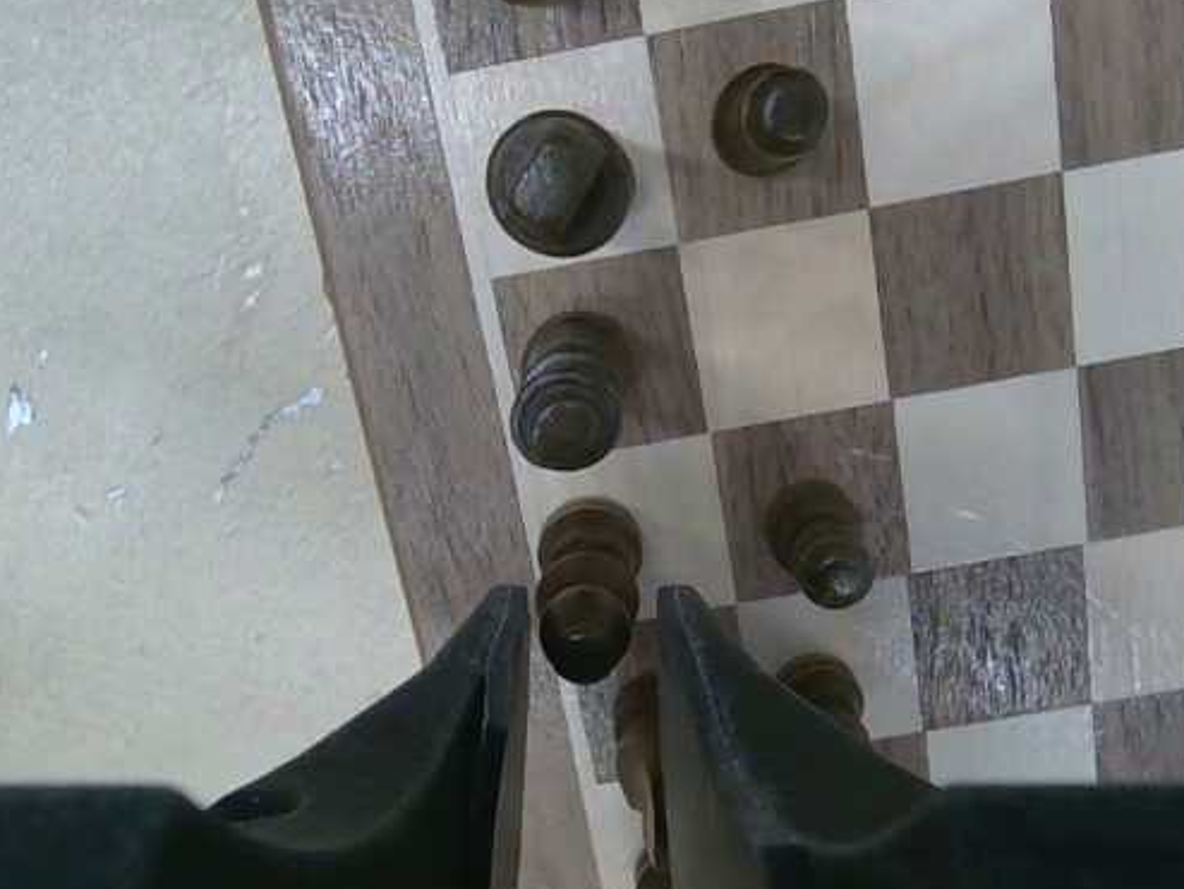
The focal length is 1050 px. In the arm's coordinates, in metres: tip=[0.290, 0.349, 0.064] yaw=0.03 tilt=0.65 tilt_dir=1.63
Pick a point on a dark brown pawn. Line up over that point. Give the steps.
Dark brown pawn: pixel (813, 525)
Spot straight below the gripper: (593, 607)
Gap right in the image: about 0.033 m
Gap up in the image: about 0.009 m
Image right, in the arm's axes = (cos(yaw), sin(yaw)) = (cos(0.03), sin(0.03)) = (1.000, 0.030)
Image up, in the arm's axes = (-sin(yaw), cos(yaw)) = (-0.030, 1.000)
Move = gap right * image right + gap up * image up = 0.033 * (1.000, 0.030) + 0.009 * (-0.030, 1.000) = (0.033, 0.010) m
Target = tip + move = (0.290, 0.349) + (0.033, 0.010) = (0.323, 0.359) m
Length of the move = sqrt(0.033^2 + 0.010^2) = 0.034 m
Lined up already (within 0.02 m)? 0.034 >= 0.02, so no
